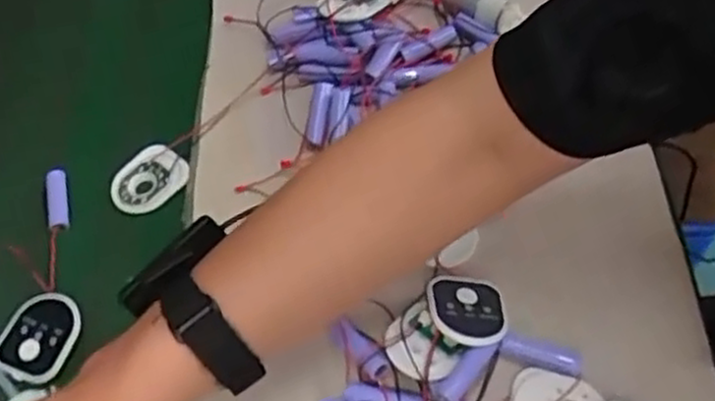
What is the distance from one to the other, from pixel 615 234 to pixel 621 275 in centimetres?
3.2

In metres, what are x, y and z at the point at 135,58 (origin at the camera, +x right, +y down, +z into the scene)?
(-0.324, -0.207, 1.134)

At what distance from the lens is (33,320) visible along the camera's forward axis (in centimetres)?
53.5

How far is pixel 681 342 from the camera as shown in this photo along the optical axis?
475 millimetres

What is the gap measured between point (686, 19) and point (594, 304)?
0.688 ft

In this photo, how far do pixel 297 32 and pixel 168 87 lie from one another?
1.985 ft

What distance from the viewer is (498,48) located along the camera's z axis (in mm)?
398

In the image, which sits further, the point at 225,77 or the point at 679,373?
the point at 225,77

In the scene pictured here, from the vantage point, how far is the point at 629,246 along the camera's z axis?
0.518 m

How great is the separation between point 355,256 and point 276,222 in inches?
1.76

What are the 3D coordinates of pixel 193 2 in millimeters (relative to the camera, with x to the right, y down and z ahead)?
(-244, -295, 1156)

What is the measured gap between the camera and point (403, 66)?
611 millimetres

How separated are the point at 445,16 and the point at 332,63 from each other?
10.9 cm

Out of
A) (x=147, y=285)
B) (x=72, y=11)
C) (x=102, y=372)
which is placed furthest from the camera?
(x=72, y=11)

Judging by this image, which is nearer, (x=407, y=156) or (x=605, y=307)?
(x=407, y=156)

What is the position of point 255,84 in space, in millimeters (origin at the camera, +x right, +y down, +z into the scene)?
(-82, -93, 620)

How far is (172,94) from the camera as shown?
119.9 cm

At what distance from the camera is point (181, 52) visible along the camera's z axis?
118.4 cm

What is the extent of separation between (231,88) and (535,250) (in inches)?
10.53

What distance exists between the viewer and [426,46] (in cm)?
61.9

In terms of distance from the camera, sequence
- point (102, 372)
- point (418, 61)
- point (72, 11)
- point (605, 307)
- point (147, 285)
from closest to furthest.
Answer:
point (102, 372)
point (147, 285)
point (605, 307)
point (418, 61)
point (72, 11)

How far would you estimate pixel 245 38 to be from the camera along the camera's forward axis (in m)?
0.651

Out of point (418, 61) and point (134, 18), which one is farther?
point (134, 18)
